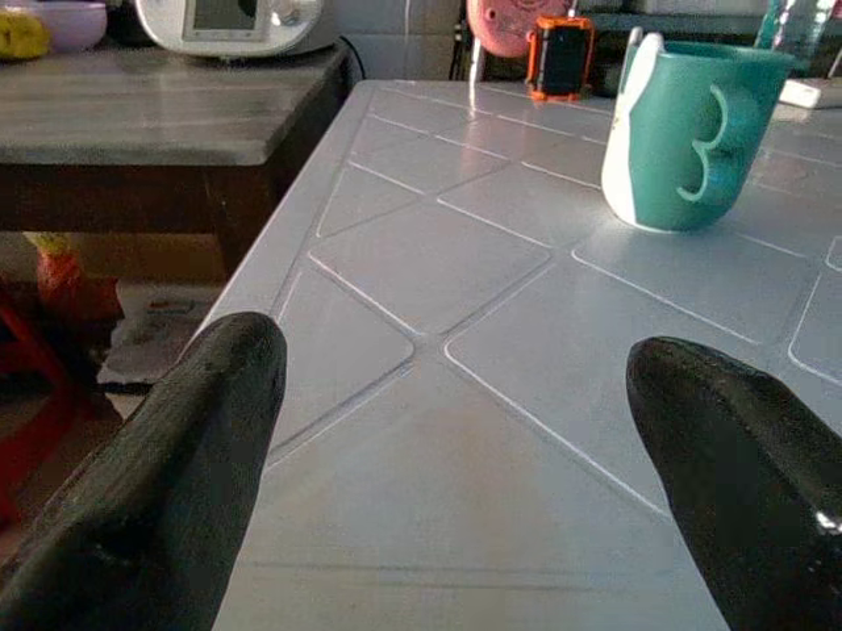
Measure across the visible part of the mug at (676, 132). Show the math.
Real span: about 7.3 cm
Endpoints: (613, 119), (759, 150)
Apparent span = sqrt((759 - 613)^2 + (150 - 119)^2) = 149 px
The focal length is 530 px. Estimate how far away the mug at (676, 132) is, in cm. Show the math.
Distance from the camera = focal length * real span / apparent span = 530 * 7.3 / 149 = 26.0 cm
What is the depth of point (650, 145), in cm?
26.9
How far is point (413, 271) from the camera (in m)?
0.255
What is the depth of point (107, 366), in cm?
87.9
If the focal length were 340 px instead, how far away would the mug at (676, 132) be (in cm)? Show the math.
Distance from the camera = focal length * real span / apparent span = 340 * 7.3 / 149 = 16.7 cm
